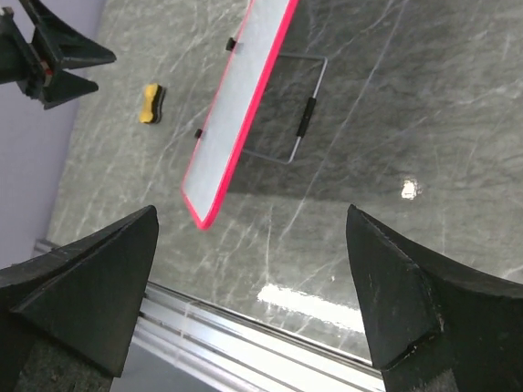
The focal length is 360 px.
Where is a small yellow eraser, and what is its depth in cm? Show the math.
Location: (151, 104)
Opposite edges: (149, 123), (156, 83)
Size in pixels = sqrt((156 - 149)^2 + (123 - 83)^2) = 41 px
Real size ≈ 7.6 cm
Distance = focal length * real size / size in pixels = 360 * 7.6 / 41 = 66.7 cm
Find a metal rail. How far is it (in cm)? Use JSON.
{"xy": [237, 338], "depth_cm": 46.1}
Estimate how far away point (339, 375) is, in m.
0.381
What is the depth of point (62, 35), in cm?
43.7
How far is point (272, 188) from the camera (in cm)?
48.1
